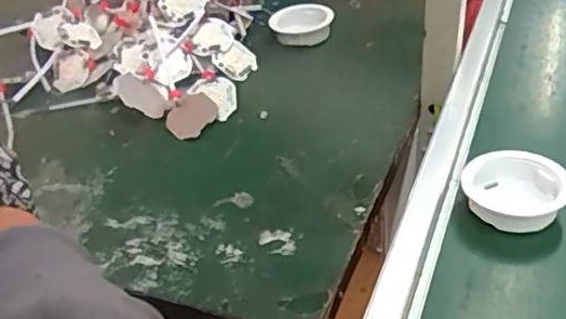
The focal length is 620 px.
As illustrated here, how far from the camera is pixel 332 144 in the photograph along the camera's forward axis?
555 mm

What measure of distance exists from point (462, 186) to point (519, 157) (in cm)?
5.4

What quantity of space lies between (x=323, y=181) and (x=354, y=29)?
30.2cm

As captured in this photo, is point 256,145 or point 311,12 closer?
point 256,145

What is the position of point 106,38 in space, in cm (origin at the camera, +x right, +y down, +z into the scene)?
(-19.7, -13.4, 71.2)

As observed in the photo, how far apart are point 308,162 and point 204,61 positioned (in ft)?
0.644

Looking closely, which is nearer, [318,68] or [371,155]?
[371,155]

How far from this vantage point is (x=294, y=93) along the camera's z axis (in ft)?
2.120

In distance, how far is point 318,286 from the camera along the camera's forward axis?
0.427 m

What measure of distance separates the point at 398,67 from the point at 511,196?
260 millimetres

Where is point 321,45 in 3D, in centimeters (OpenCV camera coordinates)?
(4.5, -13.1, 72.9)

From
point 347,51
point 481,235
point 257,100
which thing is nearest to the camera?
point 481,235

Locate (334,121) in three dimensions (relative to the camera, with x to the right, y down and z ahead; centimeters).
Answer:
(4.9, -3.6, 59.2)

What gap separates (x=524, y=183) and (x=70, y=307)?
1.088 ft

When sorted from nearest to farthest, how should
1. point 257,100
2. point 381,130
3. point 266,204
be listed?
point 266,204
point 381,130
point 257,100

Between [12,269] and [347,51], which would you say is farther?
[347,51]

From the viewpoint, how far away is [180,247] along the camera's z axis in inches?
18.65

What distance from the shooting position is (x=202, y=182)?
534 millimetres

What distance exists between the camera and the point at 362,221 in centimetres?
47.8

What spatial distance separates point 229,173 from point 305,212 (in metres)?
0.088

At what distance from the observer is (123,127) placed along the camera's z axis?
62.8cm

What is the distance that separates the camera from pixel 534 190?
442 mm

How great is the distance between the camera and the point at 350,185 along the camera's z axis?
1.664ft
